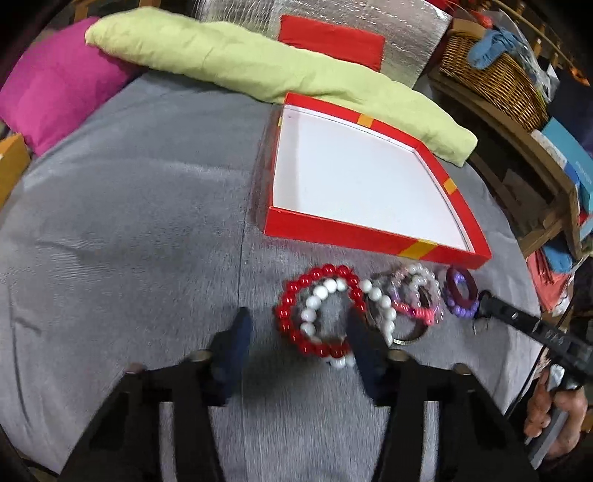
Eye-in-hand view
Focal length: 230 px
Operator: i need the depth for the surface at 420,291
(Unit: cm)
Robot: 16.9 centimeters from the camera.
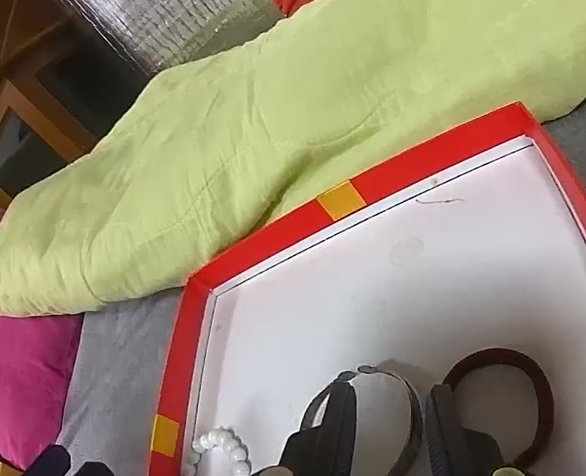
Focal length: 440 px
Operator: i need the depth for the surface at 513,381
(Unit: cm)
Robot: 14.3 centimeters from the camera.
